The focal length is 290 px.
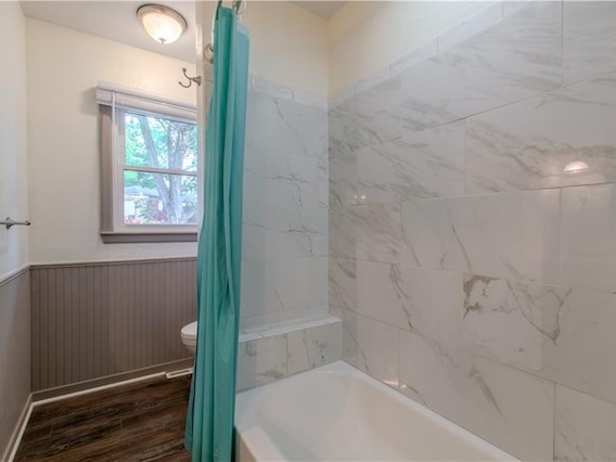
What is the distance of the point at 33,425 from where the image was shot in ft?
5.72

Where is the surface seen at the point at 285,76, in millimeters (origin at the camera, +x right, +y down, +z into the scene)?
(-123, -849, 1611)

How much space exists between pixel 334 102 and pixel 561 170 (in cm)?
117

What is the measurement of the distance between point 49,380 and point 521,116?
303 cm

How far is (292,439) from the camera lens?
4.33 ft

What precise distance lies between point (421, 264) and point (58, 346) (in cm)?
246

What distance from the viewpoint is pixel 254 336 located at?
145cm

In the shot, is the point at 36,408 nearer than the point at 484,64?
No

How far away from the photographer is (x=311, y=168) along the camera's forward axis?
1691mm

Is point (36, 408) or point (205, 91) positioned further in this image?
point (36, 408)

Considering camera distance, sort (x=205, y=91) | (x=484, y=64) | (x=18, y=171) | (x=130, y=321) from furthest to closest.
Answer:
(x=130, y=321)
(x=18, y=171)
(x=205, y=91)
(x=484, y=64)

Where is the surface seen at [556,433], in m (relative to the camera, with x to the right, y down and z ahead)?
(0.73, 0.60, 0.88)

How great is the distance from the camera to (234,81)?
1.19 meters

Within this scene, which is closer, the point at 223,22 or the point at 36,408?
the point at 223,22

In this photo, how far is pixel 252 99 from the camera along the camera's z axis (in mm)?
1498

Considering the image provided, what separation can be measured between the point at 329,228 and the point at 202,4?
1.31m

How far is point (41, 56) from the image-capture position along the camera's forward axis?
1.98 metres

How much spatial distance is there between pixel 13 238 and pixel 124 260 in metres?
0.70

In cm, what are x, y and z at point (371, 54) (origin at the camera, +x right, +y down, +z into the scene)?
(32, -89, 149)

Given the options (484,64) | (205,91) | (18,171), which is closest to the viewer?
(484,64)

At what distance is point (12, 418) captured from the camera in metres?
1.55

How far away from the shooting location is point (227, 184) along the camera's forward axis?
1.15 metres

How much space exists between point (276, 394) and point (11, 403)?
1440 mm
